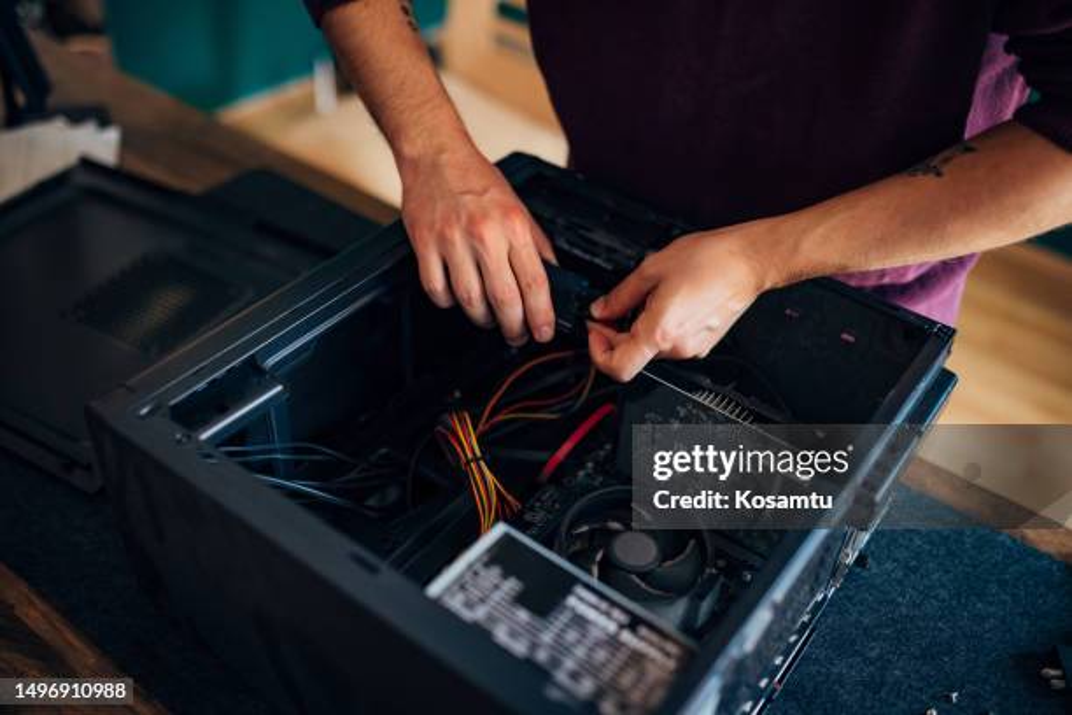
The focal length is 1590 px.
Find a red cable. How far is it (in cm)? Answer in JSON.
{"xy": [573, 440], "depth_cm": 97.4}
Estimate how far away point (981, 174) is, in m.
0.944
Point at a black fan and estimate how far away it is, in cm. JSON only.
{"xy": [641, 558], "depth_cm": 86.3}
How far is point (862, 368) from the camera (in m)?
0.949
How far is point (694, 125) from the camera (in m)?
1.134
